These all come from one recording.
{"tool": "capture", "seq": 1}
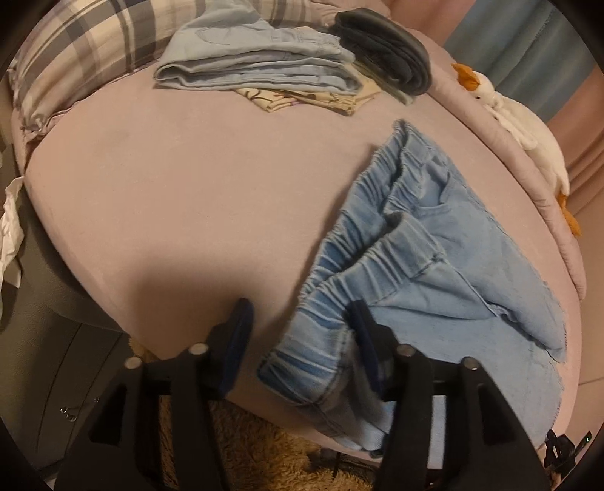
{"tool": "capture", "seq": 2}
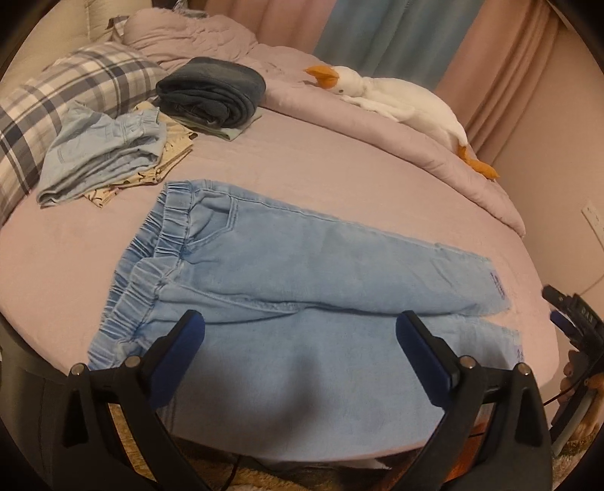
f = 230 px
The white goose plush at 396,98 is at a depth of 67.8 cm.
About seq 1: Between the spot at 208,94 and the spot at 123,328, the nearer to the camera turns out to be the spot at 123,328.
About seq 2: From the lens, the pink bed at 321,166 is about 43.4 cm away.
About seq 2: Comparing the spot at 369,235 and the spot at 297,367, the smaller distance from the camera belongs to the spot at 297,367.
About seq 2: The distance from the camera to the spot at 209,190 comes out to 25.2 cm.
